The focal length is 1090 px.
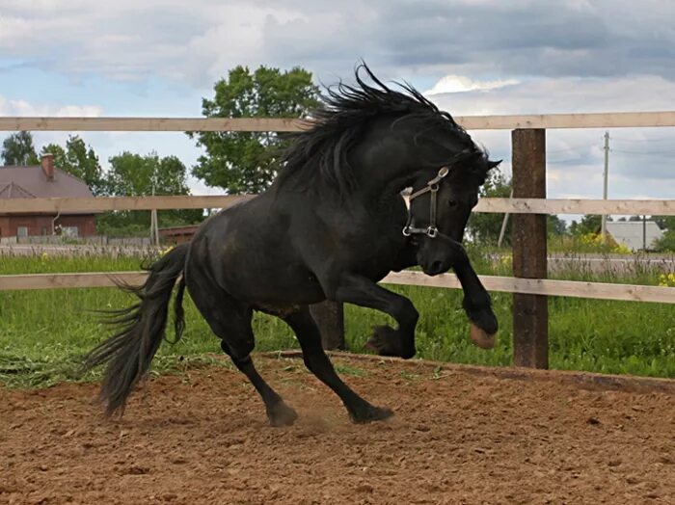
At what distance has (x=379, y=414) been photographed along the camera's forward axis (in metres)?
6.21

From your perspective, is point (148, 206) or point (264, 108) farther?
point (264, 108)

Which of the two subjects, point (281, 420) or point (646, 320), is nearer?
point (281, 420)

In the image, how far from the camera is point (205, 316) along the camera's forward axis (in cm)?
668

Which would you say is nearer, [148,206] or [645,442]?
[645,442]

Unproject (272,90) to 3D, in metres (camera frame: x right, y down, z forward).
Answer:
(-1.34, -3.34, 22.44)

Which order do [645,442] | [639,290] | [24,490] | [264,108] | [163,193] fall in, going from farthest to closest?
1. [163,193]
2. [264,108]
3. [639,290]
4. [645,442]
5. [24,490]

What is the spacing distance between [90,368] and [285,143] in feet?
6.32

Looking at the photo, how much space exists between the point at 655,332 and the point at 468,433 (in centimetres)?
291

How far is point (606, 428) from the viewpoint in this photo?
608 cm

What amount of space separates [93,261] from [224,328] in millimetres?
5073

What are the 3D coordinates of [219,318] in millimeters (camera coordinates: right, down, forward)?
(-714, 399, 6602)

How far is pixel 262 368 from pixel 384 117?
3.00 meters

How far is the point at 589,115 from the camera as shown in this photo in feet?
24.3

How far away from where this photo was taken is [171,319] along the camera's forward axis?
377 inches

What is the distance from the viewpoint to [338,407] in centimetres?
697

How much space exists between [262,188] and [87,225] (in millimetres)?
37165

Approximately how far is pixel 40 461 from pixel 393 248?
2.05 m

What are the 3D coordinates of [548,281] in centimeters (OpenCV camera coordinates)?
(148, 21, 766)

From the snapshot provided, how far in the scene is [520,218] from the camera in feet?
25.5

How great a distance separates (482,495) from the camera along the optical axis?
4355 millimetres

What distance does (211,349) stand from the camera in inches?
351

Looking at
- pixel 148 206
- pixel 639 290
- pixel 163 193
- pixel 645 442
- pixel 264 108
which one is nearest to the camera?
pixel 645 442
